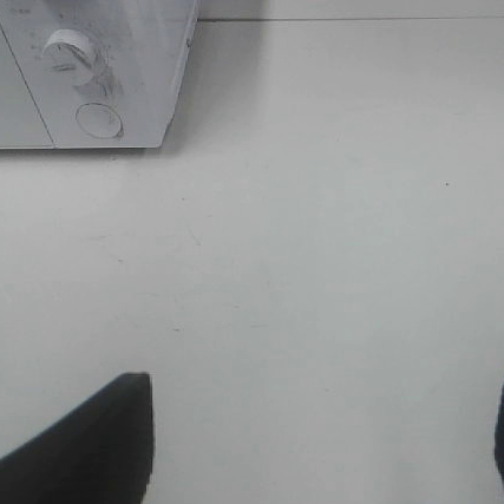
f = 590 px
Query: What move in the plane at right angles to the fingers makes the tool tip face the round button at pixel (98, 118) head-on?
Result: 0.179 metres to the left and 0.007 metres up in the end effector's frame.
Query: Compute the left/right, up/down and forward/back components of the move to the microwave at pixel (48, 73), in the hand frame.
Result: Head 0.205 metres to the left, 0.043 metres up and 0.381 metres forward.
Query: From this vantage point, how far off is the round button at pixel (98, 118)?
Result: Looks like 0.490 metres.
